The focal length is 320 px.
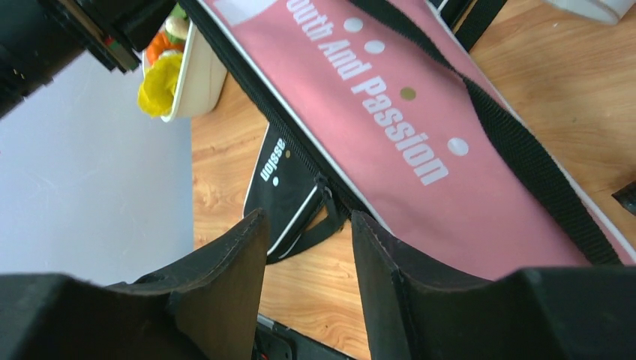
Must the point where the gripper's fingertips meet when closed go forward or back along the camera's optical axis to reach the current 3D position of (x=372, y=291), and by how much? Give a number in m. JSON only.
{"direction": "back", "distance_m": 0.037}

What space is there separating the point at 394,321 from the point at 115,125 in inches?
27.68

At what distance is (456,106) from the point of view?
175mm

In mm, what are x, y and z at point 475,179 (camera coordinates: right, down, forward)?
(82, 1, 164)

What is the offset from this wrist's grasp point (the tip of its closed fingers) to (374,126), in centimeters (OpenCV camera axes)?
(3.7, -4.5, 2.0)

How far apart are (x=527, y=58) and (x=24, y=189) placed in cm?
72.1

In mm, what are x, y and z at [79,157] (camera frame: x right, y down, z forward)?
(-436, -39, 592)

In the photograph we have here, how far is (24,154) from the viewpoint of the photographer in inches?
21.42

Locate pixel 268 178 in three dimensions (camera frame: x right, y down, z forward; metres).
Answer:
(-0.058, 0.000, 0.406)

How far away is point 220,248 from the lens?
0.318 feet

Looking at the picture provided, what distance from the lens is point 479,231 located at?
0.158 m

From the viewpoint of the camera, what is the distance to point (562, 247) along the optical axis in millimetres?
157

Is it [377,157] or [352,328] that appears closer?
[377,157]

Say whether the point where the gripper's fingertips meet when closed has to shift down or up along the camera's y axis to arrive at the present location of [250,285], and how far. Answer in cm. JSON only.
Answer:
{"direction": "down", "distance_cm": 1.8}

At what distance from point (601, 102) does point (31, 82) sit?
1.151 ft

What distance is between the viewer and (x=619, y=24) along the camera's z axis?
17.0cm

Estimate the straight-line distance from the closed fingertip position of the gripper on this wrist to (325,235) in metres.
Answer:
0.197

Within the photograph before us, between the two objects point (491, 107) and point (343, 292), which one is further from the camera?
point (343, 292)

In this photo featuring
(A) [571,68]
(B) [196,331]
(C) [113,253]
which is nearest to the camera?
(B) [196,331]

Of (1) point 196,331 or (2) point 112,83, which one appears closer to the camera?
(1) point 196,331

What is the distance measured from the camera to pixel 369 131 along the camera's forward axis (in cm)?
16.8

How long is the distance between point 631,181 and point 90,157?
734 millimetres

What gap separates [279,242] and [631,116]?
314 millimetres

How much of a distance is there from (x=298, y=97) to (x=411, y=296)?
132mm

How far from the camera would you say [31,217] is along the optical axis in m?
0.545

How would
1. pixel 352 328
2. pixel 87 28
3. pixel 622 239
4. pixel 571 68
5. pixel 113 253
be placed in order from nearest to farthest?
pixel 622 239 → pixel 571 68 → pixel 87 28 → pixel 352 328 → pixel 113 253

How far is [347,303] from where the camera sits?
0.323 metres
